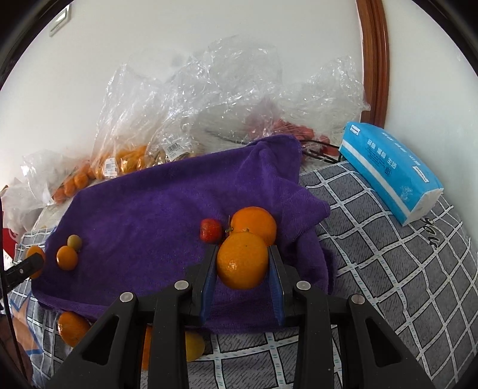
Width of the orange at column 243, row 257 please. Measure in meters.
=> About 0.030 m, judging by the image.
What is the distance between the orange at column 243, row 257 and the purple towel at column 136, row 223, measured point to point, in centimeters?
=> ~17.1 cm
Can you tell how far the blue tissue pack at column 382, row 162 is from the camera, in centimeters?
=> 17.0 cm, roughly.
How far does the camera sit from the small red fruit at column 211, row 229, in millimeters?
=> 166 mm or so.
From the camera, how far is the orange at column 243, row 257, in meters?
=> 0.099 m.
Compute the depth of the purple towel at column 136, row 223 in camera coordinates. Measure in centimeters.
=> The purple towel at column 136, row 223 sits about 20.5 cm away.
